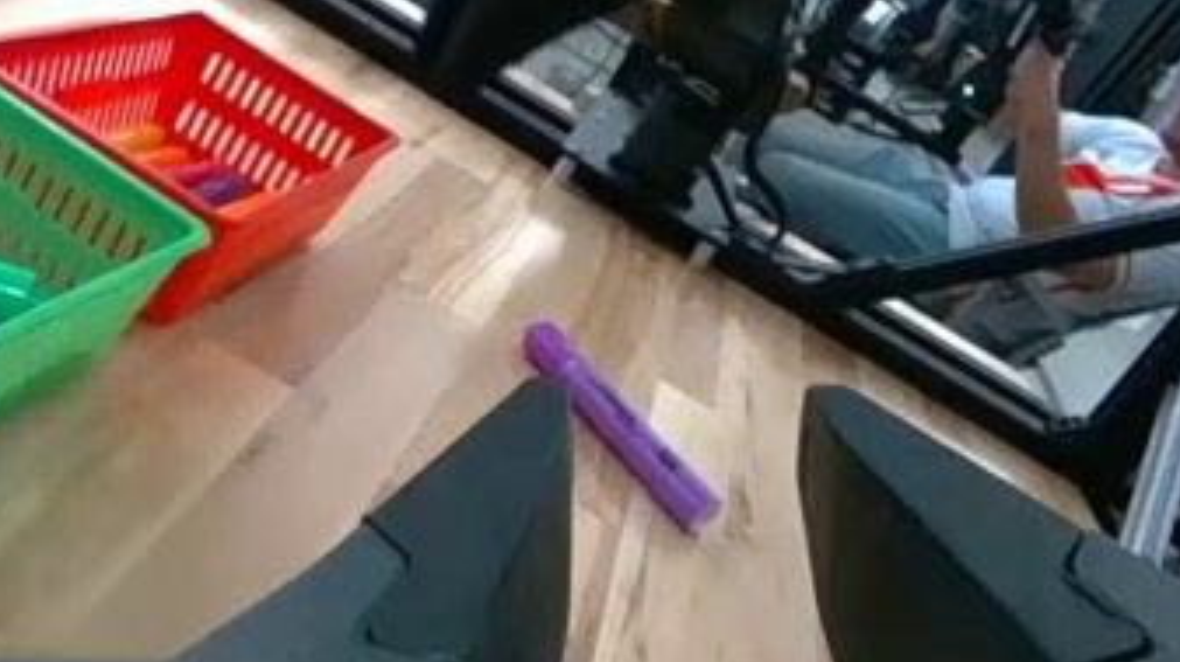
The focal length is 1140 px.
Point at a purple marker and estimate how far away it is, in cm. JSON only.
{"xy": [677, 485], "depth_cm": 46.9}
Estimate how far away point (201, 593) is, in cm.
30.7
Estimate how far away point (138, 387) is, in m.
0.36
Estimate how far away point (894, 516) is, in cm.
8.2
